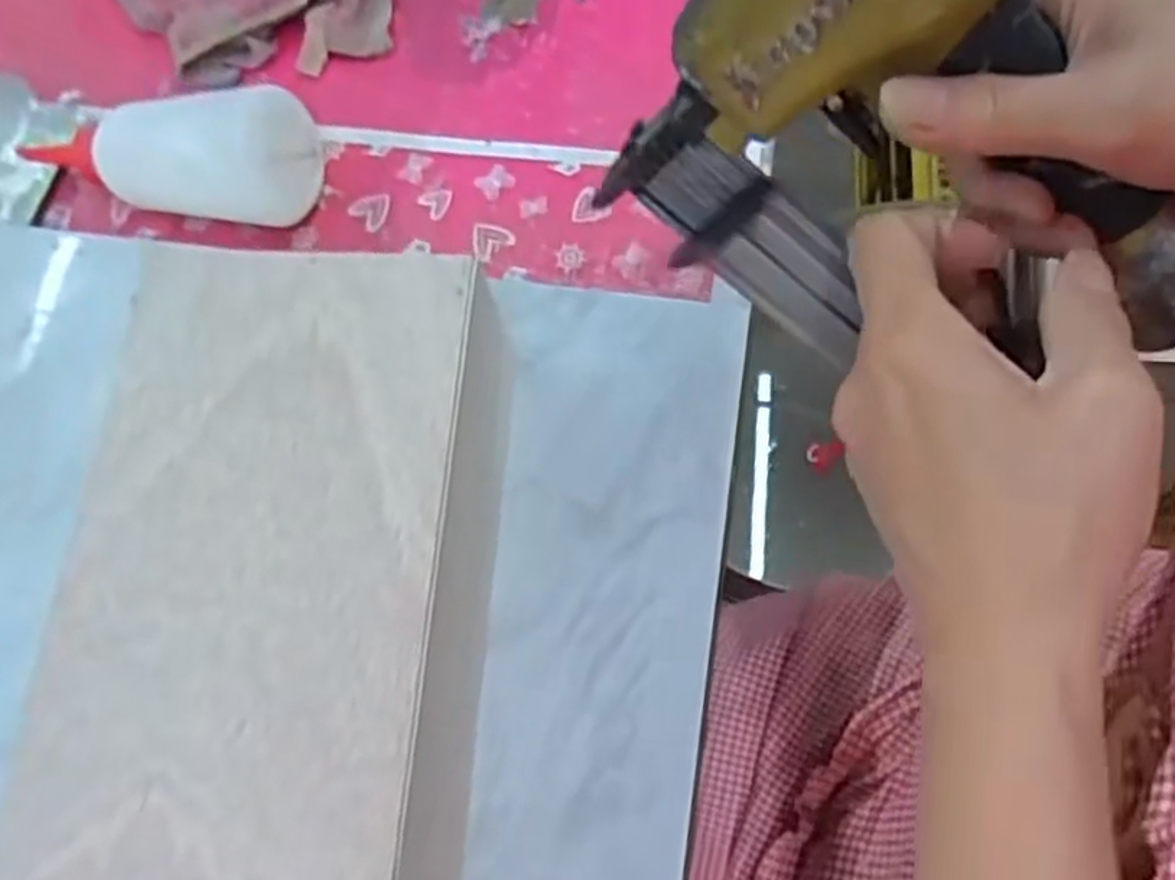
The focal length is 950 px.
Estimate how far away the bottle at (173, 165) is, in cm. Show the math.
Endpoints: (19, 147), (321, 191)
True size ≈ 14.9 cm
Size in the image = √((321 − 19)² + (191 − 147)²) = 305 px
Distance = focal length × true size ÷ size in the image = 950 × 14.9 ÷ 305 = 46.4 cm
